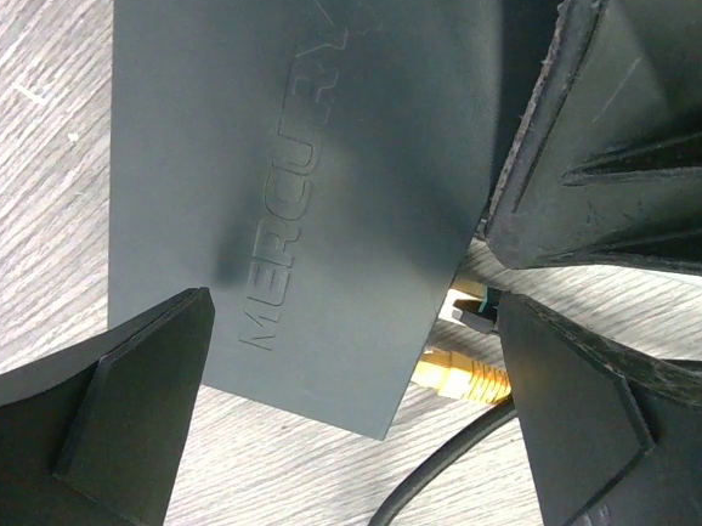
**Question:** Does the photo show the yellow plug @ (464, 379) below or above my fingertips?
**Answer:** The yellow plug @ (464, 379) appears below the fingertips in the photo.

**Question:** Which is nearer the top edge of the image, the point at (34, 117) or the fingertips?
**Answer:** The point at (34, 117) is nearer the top of the image than the fingertips.

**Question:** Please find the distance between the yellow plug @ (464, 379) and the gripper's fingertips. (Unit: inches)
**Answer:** I estimate 2.1 inches.

